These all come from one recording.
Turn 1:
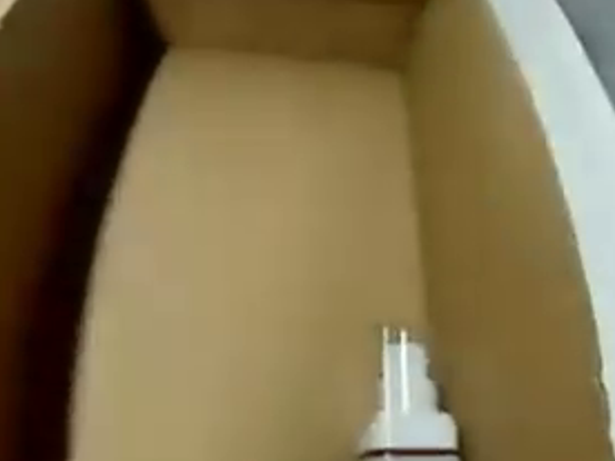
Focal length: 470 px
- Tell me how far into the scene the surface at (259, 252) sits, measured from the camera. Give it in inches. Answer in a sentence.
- The range from the camera to the surface at (259, 252) is 7.0 inches.
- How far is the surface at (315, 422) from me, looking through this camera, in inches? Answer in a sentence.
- The range from the camera to the surface at (315, 422) is 5.7 inches.
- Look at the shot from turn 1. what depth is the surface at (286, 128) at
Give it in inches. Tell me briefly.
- The camera depth at the surface at (286, 128) is 8.3 inches.
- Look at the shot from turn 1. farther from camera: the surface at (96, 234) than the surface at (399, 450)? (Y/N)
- Y
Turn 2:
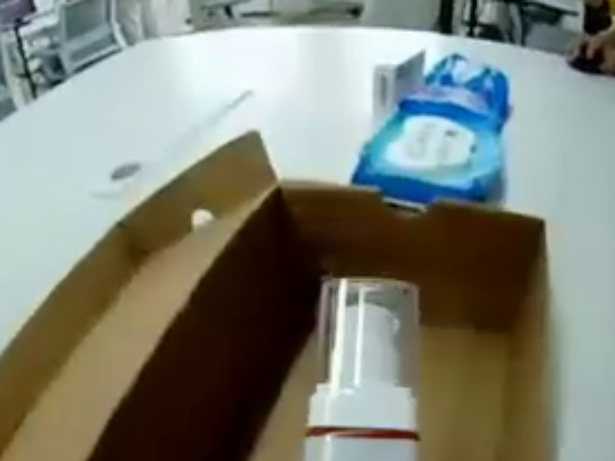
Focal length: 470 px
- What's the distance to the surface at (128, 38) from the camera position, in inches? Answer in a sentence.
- The camera sees the surface at (128, 38) at a depth of 129.3 inches.
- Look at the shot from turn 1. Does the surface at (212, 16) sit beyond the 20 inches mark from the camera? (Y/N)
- N
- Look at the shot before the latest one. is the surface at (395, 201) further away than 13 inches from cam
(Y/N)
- N
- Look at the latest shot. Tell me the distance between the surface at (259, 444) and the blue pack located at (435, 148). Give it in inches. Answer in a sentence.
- The real-world distance between the surface at (259, 444) and the blue pack located at (435, 148) is approximately 11.7 inches.
